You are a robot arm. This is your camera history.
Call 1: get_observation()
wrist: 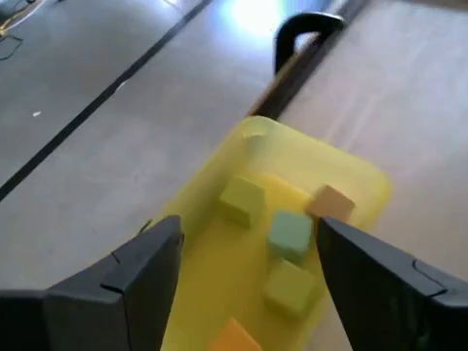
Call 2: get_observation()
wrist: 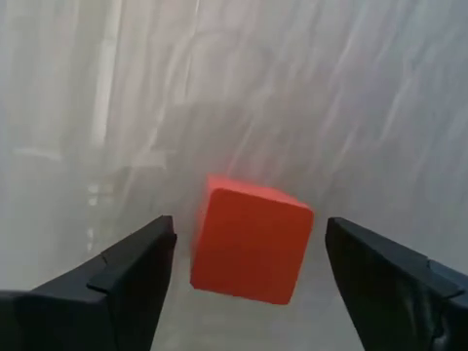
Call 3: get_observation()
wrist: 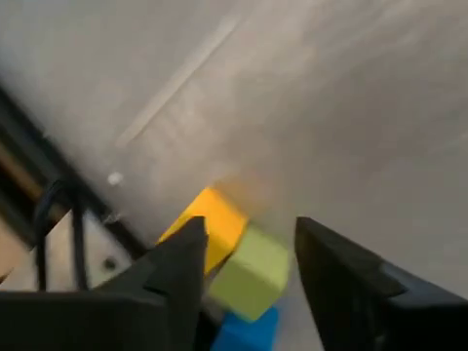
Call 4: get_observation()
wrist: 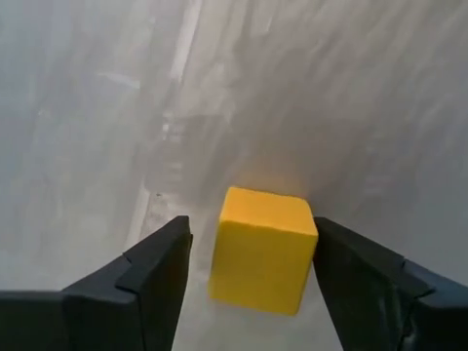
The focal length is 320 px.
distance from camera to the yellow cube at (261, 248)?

9.2 cm.

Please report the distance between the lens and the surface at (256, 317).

13.8 cm.

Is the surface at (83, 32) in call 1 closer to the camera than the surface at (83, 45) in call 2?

No.

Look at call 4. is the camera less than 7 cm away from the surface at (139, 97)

No.

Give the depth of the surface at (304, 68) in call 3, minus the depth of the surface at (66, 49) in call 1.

-185.5 cm.

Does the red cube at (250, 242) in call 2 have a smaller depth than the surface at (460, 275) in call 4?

Yes.

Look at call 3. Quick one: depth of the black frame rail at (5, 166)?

18.4 cm.

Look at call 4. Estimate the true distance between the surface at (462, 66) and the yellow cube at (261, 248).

8.6 cm.

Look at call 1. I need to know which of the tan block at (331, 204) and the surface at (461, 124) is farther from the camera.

The surface at (461, 124).

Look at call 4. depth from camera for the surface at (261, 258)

9.3 cm.

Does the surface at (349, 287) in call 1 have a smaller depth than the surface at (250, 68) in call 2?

Yes.

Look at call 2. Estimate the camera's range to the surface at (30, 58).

10.4 cm.

